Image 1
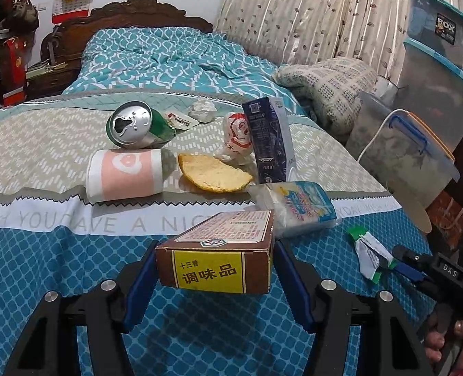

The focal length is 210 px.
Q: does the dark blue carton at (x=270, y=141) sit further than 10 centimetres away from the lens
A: Yes
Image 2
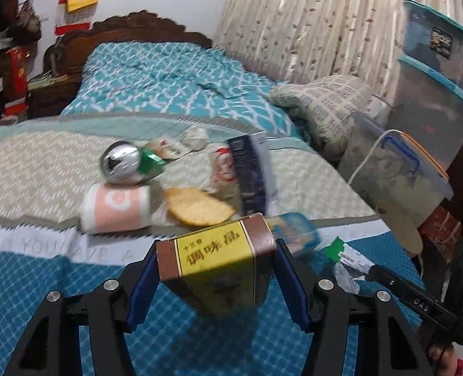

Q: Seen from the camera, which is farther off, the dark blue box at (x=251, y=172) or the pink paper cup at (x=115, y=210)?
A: The dark blue box
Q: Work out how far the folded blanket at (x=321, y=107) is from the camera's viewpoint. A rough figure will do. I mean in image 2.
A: 71 centimetres
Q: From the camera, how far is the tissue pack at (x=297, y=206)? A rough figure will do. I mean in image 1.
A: 23 centimetres
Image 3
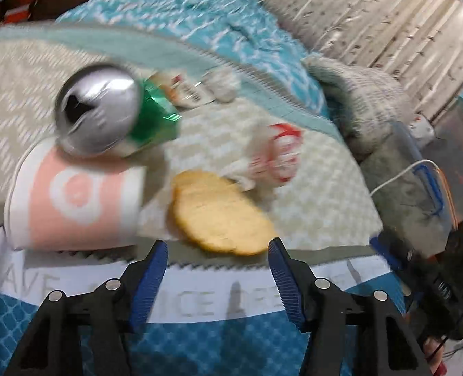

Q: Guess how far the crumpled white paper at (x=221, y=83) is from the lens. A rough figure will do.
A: 29 centimetres
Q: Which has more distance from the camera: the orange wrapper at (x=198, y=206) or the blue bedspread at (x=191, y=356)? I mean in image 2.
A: The orange wrapper
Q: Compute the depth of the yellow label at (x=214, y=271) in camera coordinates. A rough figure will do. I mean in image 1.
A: 9 centimetres
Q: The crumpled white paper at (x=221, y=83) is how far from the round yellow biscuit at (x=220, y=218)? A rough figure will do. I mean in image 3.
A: 22 centimetres
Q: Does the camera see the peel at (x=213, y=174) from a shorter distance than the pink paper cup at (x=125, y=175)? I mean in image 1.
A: No
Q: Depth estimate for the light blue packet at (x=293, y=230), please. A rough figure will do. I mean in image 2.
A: 27 centimetres
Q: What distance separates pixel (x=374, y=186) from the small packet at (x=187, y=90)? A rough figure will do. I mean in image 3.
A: 63 centimetres
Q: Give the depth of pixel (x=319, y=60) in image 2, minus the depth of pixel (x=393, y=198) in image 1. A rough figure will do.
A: 84 centimetres
